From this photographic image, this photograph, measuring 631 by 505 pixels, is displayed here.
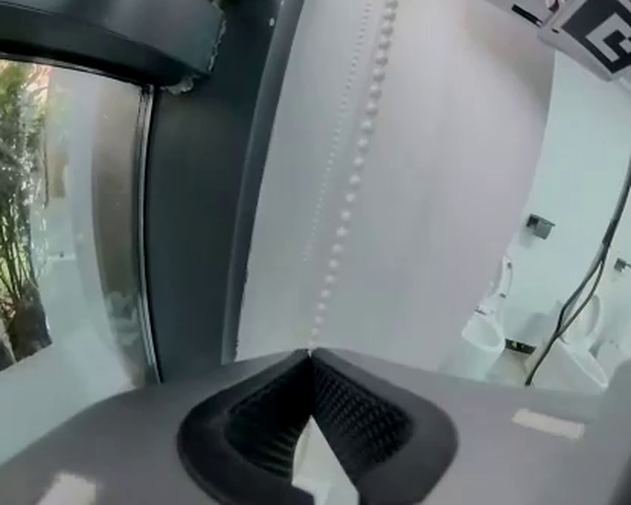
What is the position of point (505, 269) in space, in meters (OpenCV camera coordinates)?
(1.421, 0.141, 1.451)

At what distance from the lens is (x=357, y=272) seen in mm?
216

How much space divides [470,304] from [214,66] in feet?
1.037

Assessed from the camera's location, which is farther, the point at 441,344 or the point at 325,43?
the point at 441,344

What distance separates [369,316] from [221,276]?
0.512ft

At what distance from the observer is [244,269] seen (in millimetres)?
244

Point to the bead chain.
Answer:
[357,176]

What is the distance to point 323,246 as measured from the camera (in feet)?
0.714

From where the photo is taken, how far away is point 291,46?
16.4 centimetres

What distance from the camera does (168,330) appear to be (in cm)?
29.2

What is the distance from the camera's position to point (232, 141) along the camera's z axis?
0.572ft

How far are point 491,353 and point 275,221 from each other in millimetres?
1502

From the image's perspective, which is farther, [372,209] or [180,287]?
[180,287]

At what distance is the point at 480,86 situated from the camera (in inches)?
5.22

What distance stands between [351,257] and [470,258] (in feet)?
0.349

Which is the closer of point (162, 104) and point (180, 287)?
point (162, 104)

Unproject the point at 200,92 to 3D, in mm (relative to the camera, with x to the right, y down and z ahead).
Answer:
(-103, -143, 166)

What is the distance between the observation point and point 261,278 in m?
0.251
